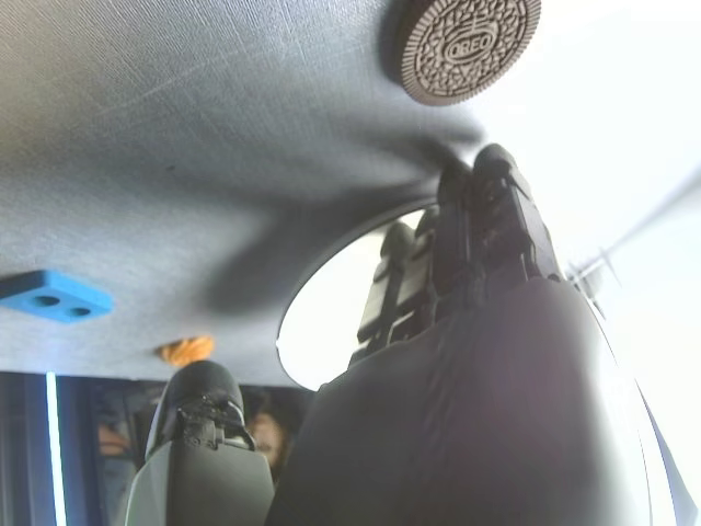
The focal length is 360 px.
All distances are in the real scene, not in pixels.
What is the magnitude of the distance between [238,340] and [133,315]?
5.00 inches

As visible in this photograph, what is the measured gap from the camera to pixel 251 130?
0.388ft

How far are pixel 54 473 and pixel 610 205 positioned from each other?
68.6 cm

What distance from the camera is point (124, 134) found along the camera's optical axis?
4.03 inches

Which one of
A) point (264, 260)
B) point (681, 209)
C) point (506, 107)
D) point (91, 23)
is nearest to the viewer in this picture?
point (91, 23)

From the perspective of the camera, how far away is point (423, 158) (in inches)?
6.54

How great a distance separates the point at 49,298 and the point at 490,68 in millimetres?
206

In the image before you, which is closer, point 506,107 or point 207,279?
point 506,107

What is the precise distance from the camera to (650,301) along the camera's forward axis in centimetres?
51.7

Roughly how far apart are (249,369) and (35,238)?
37.9 cm

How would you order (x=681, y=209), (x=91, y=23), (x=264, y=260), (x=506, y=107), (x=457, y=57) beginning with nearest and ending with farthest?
(x=91, y=23) → (x=457, y=57) → (x=506, y=107) → (x=264, y=260) → (x=681, y=209)

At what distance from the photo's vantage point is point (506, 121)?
162 millimetres

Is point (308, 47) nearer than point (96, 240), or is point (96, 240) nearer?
point (308, 47)

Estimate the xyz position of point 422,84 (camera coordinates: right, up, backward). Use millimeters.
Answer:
(15, 63, -117)

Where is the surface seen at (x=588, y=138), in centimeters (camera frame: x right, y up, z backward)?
(11.8, 7.9, -20.0)

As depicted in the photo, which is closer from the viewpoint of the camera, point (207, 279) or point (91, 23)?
point (91, 23)

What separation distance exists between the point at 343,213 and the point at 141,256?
9.6 centimetres

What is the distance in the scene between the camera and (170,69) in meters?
0.090

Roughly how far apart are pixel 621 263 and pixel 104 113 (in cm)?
63.0

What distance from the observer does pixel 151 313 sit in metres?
0.225

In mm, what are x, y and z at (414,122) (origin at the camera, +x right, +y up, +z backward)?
(15, 62, -142)

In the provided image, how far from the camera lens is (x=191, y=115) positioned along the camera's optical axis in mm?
105

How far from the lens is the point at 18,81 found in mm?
78
